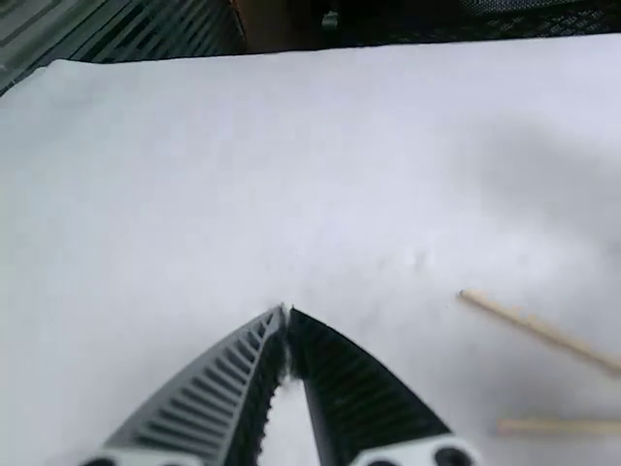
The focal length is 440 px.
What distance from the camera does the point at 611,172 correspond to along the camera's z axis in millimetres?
274

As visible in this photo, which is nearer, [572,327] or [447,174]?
[572,327]

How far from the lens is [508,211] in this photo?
0.269 meters

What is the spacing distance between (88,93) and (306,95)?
0.247m

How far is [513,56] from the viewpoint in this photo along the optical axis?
14.83 inches

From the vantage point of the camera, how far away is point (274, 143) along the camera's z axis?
358mm

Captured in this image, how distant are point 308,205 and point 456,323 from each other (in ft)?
0.417

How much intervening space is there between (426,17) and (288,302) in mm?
549

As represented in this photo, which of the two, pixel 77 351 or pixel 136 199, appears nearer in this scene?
pixel 77 351

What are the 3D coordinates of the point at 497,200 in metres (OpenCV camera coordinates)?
(0.117, -0.021, 0.276)

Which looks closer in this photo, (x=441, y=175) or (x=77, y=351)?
(x=77, y=351)

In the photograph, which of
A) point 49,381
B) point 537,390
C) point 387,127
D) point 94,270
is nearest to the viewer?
point 537,390

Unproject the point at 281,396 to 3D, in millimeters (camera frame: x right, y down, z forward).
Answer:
(-14, 81, 219)

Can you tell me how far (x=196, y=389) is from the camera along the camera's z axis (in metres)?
0.094

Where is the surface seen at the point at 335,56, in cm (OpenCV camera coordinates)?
(2.4, -17.5, 43.3)

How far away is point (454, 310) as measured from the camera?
0.763 feet

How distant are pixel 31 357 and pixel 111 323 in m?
0.049

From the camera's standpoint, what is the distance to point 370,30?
69.4 cm

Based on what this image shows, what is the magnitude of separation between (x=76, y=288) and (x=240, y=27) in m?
0.889

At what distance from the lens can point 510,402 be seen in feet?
0.650

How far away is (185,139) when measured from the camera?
38.3 cm

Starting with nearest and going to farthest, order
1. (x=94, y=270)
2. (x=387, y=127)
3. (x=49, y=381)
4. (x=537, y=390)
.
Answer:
(x=537, y=390), (x=49, y=381), (x=94, y=270), (x=387, y=127)

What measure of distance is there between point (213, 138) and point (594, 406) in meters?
0.320
